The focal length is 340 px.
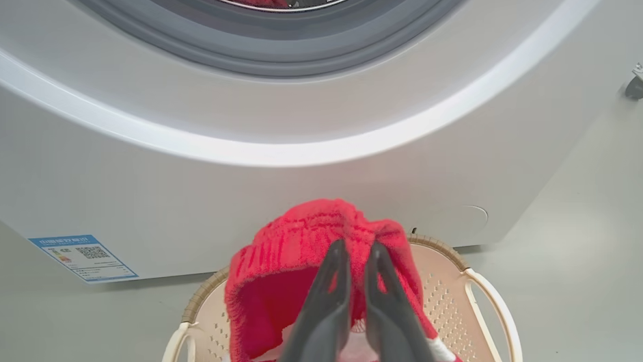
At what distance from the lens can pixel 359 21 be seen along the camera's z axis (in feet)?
0.728

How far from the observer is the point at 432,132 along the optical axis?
268 millimetres

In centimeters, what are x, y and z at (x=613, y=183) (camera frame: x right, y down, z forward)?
(53.4, 0.3, 55.3)

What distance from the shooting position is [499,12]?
0.212 metres

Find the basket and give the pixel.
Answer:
(487, 311)

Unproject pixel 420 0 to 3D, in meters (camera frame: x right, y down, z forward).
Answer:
(0.061, -0.111, 0.204)

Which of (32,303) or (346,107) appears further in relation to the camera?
(32,303)

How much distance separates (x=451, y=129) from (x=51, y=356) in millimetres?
484

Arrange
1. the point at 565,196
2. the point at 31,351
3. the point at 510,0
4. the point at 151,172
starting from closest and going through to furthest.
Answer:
the point at 510,0, the point at 151,172, the point at 31,351, the point at 565,196

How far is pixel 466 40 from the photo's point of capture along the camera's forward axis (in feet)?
0.744

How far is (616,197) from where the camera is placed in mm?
531

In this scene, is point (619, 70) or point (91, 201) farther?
point (91, 201)

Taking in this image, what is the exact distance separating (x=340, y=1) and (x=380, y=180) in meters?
0.151

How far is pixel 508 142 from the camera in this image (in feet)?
0.931

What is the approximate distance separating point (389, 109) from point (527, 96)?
10.7 cm

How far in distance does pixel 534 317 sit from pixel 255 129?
0.410 m

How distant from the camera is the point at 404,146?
279mm

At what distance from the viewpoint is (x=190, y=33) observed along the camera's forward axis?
222 millimetres
